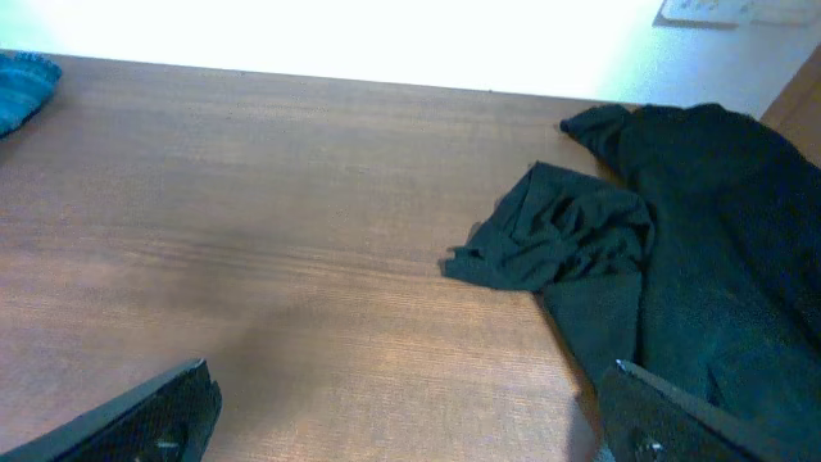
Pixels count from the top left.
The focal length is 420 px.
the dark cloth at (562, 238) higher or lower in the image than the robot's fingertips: higher
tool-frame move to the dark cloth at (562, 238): right by 16.1 cm, down by 11.8 cm and forward by 32.2 cm
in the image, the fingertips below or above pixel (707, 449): above
